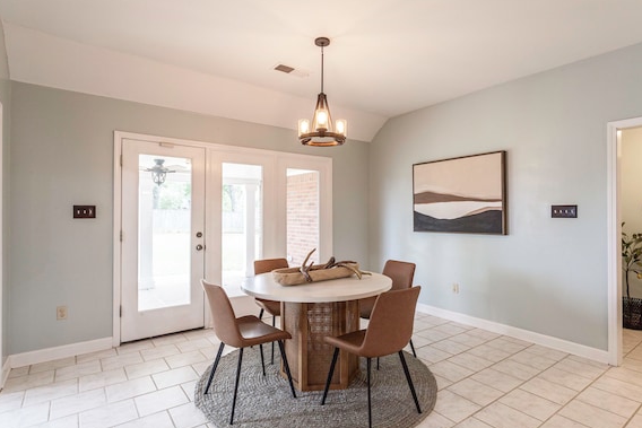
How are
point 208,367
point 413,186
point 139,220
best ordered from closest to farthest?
point 208,367, point 139,220, point 413,186

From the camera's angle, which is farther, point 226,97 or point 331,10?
point 226,97

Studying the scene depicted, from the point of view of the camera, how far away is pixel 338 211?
4.93 metres

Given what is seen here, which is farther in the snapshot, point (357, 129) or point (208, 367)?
point (357, 129)

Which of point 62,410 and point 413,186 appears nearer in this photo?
point 62,410

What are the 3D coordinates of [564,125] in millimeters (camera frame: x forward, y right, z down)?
(3179, 2229, -807)

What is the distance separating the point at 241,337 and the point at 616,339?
3.02m

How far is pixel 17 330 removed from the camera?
9.63 ft

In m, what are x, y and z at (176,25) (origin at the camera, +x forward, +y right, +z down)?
(2.58, -1.04, -1.37)

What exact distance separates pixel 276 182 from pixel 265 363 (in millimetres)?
2155

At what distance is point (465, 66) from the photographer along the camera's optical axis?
3214mm

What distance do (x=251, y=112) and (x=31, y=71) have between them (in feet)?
6.31

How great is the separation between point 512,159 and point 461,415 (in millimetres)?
2521

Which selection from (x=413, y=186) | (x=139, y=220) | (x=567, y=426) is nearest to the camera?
(x=567, y=426)

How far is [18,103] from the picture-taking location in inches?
116

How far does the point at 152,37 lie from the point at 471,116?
321 centimetres

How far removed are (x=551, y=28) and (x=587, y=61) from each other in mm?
774

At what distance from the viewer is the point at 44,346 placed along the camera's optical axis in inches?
120

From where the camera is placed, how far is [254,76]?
352 centimetres

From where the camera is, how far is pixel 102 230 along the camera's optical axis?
10.8 ft

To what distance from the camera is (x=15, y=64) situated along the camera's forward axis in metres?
2.85

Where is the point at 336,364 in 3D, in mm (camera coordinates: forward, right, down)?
(2517, 111, 1075)

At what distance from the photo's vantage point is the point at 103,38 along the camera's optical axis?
9.24 feet
